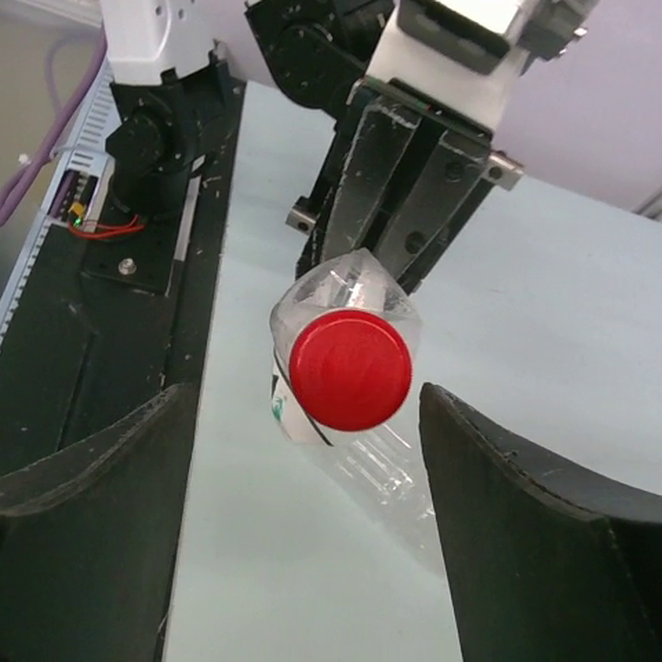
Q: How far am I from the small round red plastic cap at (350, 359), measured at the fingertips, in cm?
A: Around 1.9 centimetres to the small round red plastic cap at (350, 359).
